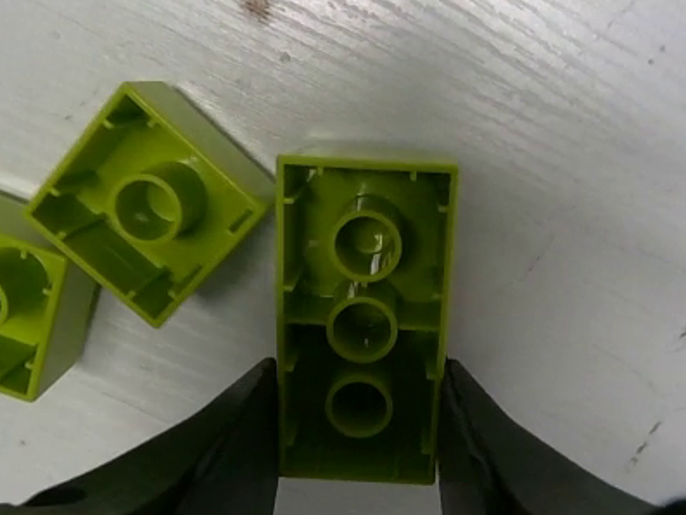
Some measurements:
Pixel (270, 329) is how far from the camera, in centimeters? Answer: 15 cm
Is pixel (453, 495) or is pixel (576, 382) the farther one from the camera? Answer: pixel (576, 382)
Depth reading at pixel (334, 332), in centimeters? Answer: 13 cm
